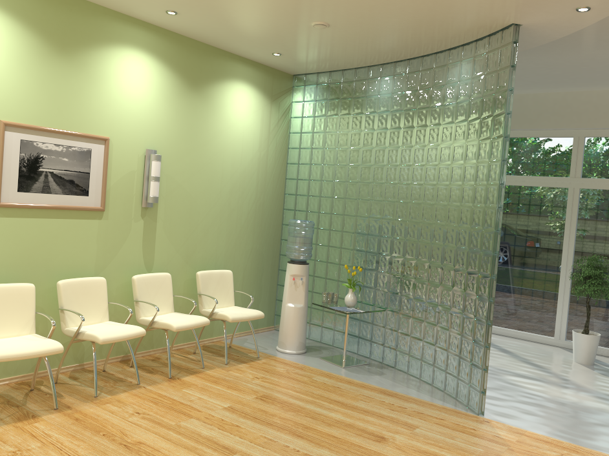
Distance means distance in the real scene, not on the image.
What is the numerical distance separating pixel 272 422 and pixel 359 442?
690 mm

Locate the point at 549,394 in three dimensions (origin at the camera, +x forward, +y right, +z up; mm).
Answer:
(5728, 2446, -1659)

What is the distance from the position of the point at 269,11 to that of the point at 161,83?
4.79ft

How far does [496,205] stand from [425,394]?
190 centimetres

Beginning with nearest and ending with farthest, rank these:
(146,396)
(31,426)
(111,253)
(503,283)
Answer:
1. (31,426)
2. (146,396)
3. (111,253)
4. (503,283)

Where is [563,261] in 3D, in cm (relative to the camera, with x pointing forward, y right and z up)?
(791, 357, -46)

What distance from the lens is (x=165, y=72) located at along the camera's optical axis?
19.1 feet

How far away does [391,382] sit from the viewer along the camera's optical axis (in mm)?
5719

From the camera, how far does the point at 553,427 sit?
4805 millimetres

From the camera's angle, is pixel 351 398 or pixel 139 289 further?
pixel 139 289

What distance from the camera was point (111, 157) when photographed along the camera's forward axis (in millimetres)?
5420

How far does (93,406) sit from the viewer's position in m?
4.48

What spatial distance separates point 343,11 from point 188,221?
2774mm

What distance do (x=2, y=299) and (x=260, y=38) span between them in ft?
11.2

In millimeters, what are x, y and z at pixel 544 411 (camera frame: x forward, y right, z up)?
(5209, 2171, -1661)

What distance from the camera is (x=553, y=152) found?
316 inches

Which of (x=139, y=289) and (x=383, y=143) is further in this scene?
(x=383, y=143)

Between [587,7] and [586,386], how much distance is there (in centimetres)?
390

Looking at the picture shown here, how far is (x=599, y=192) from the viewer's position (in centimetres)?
767

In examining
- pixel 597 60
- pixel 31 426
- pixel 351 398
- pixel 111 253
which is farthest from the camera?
pixel 597 60

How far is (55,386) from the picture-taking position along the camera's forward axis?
485cm

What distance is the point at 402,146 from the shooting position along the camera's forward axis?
245 inches

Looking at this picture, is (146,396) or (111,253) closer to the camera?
(146,396)
